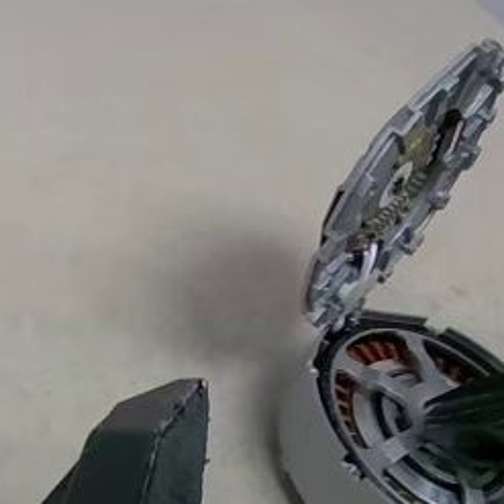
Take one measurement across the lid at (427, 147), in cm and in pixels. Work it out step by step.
True size ≈ 8.9 cm
Edges: (306, 317), (501, 45)
Size in pixels = √((501 − 306)² + (317 − 45)²) = 335 px
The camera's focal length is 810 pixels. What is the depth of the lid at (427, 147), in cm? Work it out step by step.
Distance = focal length × true size ÷ size in pixels = 810 × 8.9 ÷ 335 = 21.5 cm
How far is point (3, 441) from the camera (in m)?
0.211
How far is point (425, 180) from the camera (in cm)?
23.3
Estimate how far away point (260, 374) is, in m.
0.276
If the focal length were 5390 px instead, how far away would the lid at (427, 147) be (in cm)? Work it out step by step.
Distance = focal length × true size ÷ size in pixels = 5390 × 8.9 ÷ 335 = 143.2 cm
